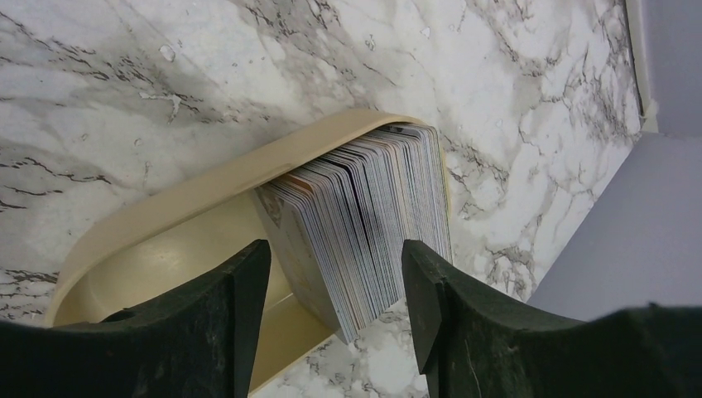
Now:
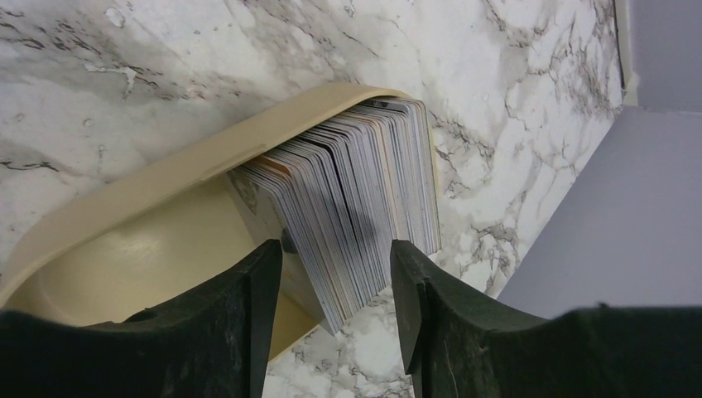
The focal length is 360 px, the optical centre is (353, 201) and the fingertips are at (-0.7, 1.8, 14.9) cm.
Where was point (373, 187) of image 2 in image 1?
[388, 205]
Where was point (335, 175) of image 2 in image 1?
[353, 193]
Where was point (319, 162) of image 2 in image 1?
[338, 180]
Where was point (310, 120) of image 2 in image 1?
[331, 143]
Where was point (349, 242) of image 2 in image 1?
[364, 254]
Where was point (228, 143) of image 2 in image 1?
[258, 162]
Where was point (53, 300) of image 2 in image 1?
[98, 299]
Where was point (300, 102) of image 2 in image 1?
[322, 126]
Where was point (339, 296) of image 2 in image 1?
[353, 306]
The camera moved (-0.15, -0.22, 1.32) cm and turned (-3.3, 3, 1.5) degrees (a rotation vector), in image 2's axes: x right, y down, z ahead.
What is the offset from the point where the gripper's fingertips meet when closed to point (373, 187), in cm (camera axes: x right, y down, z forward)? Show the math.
Same point in image 1: (388, 205)
Lens distortion: small
Without the rotation = (388, 205) rotated by (3.3, -3, -1.5) degrees = (369, 184)
Shift in x = 369 - 373 = -4 px, too small to triangulate
Estimated depth ≈ 14.9 cm
Right of the camera = (x - centre x) × depth / focal length = (373 - 353) × 14.9 / 360 = 0.8 cm
Down from the camera = (y - centre y) × depth / focal length = (187 - 201) × 14.9 / 360 = -0.6 cm
From the fingertips = (right, down, depth) - fingertips = (0.8, -0.6, 14.9) - (-0.7, 1.8, 14.9) = (1.5, -2.4, 0.0) cm
Between the fingers? no
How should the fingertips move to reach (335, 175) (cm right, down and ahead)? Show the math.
Same point in image 1: (353, 193)
Lens distortion: small
Without the rotation = (353, 193) rotated by (3.3, -3, -1.5) degrees = (334, 172)
Shift in y = 172 - 175 = -3 px, too small to triangulate
Estimated depth ≈ 13.5 cm
Right of the camera = (x - centre x) × depth / focal length = (335 - 353) × 13.5 / 360 = -0.7 cm
Down from the camera = (y - centre y) × depth / focal length = (175 - 201) × 13.5 / 360 = -1.0 cm
From the fingertips = (right, down, depth) - fingertips = (-0.7, -1.0, 13.5) - (-0.7, 1.8, 14.9) = (0.0, -2.8, -1.4) cm
Between the fingers? no
